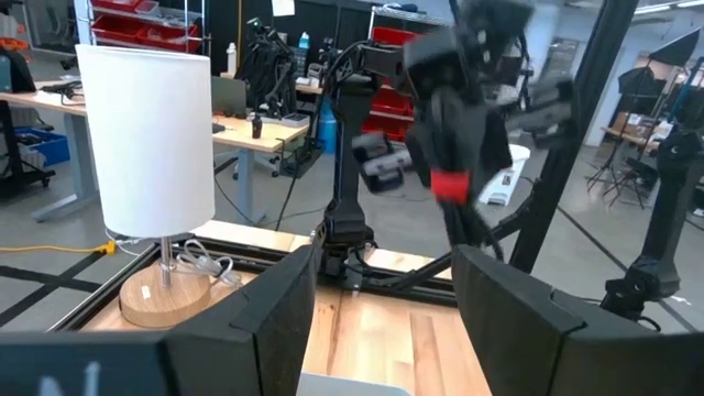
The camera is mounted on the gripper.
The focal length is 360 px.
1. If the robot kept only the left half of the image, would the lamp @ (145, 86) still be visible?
yes
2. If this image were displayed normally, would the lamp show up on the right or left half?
left
